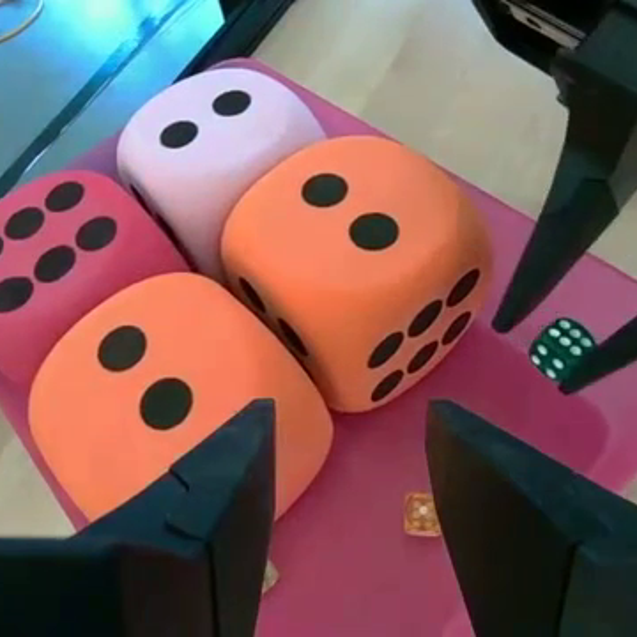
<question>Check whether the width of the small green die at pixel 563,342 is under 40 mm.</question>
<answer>Yep.</answer>
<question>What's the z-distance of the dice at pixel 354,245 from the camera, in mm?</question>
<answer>192 mm from the camera.</answer>
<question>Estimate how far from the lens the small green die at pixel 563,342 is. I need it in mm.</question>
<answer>Somewhere near 193 mm.</answer>
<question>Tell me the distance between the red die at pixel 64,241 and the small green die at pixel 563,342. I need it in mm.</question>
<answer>Estimated: 185 mm.</answer>
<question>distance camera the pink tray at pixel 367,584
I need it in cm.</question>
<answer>I'd estimate 23 cm.</answer>
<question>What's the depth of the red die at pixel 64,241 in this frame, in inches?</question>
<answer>I'd say 9 in.</answer>
